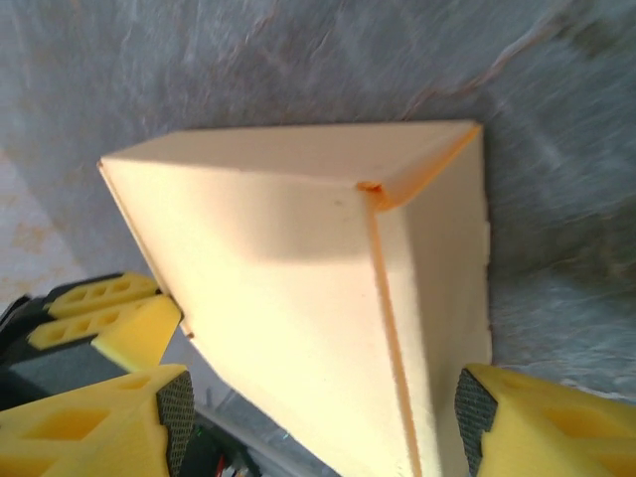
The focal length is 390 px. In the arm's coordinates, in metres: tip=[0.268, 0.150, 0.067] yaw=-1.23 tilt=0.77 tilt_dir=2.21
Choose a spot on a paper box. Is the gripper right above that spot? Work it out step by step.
Paper box: pixel (298, 268)
Going straight down, the gripper lands at: (349, 355)
Offset right in the image ≈ -0.017 m
Offset up in the image ≈ 0.021 m
Image right, in the arm's axes = (cos(yaw), sin(yaw)) = (cos(-1.23), sin(-1.23)) = (0.334, -0.942)
Image up, in the arm's axes = (-sin(yaw), cos(yaw)) = (0.942, 0.334)
Move = offset right × image right + offset up × image up = -0.017 × (0.334, -0.942) + 0.021 × (0.942, 0.334) = (0.014, 0.023) m
New position = tip + move = (0.268, 0.150) + (0.014, 0.023) = (0.282, 0.173) m
Distance to move = √(0.014² + 0.023²) = 0.027 m
Lined up (within 0.02 m)? 0.027 ≥ 0.02, so no
